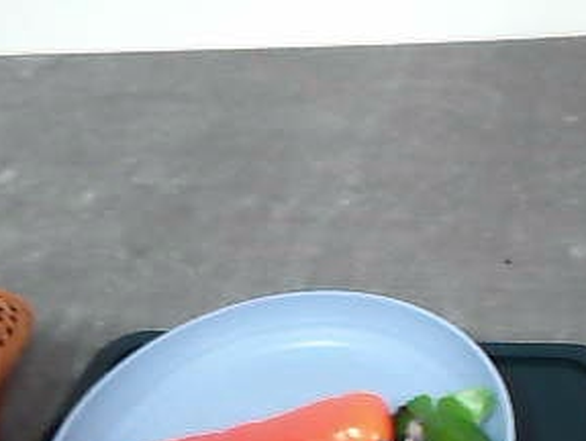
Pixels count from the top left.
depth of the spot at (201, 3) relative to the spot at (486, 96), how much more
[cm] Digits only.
14

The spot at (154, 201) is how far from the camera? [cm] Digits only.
64

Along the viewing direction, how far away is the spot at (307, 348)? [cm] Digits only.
46

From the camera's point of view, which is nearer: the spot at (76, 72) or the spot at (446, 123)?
spot at (446, 123)

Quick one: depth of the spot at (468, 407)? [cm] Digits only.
38

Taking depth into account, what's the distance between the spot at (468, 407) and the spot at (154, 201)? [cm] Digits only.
32

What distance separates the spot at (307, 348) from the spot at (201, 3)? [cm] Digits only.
44

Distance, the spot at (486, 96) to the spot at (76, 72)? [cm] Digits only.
37

